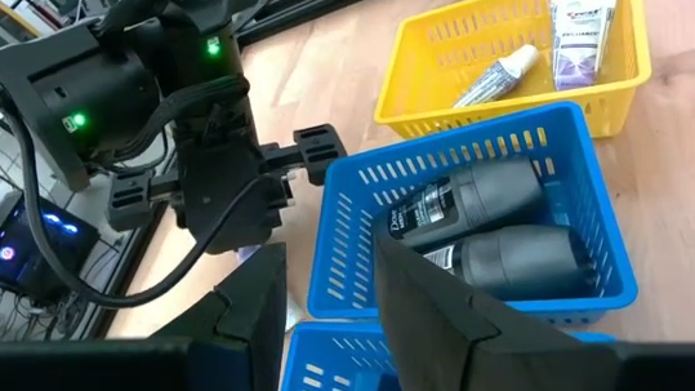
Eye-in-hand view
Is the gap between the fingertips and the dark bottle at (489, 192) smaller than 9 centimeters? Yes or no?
no

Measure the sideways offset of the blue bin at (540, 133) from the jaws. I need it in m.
My estimate is 0.132 meters right.

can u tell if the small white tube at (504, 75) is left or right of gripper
Should be right.

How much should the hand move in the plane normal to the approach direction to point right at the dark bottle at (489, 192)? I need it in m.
The gripper should go 0.101 meters right and 0.031 meters down.

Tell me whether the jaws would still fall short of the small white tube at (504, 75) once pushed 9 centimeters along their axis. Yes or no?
yes

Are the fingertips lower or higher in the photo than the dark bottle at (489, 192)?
The fingertips are lower in the photo.

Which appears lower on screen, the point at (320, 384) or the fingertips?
The point at (320, 384) is lower in the photo.

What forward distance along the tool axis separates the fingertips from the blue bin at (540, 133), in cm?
Something like 13.3 centimeters.

